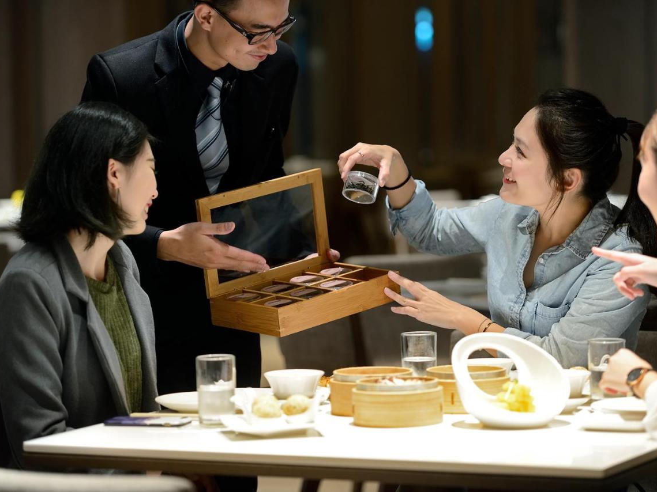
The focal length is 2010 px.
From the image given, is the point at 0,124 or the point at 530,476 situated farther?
the point at 0,124

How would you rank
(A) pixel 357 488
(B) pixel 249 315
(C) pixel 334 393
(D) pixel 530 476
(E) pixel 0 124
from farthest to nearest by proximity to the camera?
(E) pixel 0 124 → (A) pixel 357 488 → (B) pixel 249 315 → (C) pixel 334 393 → (D) pixel 530 476

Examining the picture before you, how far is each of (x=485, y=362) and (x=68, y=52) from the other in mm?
12927

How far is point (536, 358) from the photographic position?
4028 mm

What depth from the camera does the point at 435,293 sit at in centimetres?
530

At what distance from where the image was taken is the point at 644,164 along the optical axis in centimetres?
387

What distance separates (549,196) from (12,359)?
1.74 m

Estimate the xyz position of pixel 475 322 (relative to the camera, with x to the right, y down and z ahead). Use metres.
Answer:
(0.38, 0.20, 5.19)

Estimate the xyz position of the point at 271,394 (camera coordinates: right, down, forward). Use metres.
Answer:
(-0.12, 0.32, 4.30)

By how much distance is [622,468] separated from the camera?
3190 millimetres

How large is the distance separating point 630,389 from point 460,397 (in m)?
0.33

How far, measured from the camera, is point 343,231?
19.1 m

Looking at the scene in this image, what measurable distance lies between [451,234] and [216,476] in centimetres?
100

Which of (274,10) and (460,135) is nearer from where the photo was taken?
(274,10)

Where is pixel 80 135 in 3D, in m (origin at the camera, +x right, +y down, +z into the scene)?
(-0.54, -0.24, 4.39)

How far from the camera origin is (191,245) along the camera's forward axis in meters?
5.19

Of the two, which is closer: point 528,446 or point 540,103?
point 528,446

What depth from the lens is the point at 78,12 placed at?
56.4 feet

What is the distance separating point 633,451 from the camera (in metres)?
3.35

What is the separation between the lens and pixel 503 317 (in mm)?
5368

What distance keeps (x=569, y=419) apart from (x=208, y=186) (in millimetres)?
1871

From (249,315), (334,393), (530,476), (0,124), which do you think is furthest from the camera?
(0,124)

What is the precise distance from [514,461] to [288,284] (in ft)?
7.58
